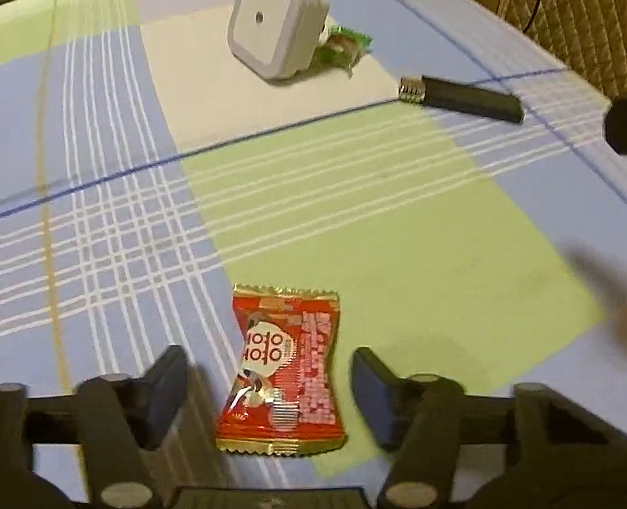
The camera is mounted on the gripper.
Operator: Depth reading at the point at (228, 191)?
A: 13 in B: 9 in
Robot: B
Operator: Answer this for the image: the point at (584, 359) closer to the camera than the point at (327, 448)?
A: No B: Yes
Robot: A
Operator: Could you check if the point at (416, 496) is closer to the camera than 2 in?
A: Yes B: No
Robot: B
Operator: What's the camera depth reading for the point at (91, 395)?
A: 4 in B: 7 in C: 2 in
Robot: A
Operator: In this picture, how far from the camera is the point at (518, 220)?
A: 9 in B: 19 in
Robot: A
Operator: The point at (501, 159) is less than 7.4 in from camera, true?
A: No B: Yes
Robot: A
